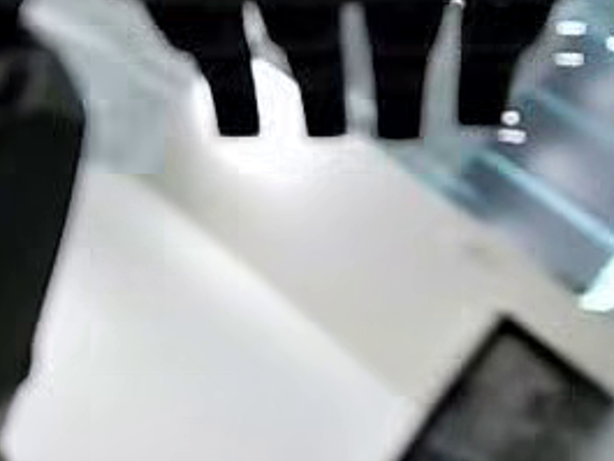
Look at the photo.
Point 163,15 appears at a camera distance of 105mm.
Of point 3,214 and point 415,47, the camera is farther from point 415,47.
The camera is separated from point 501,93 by 122mm.
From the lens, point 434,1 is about 76mm away.
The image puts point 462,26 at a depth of 112mm.
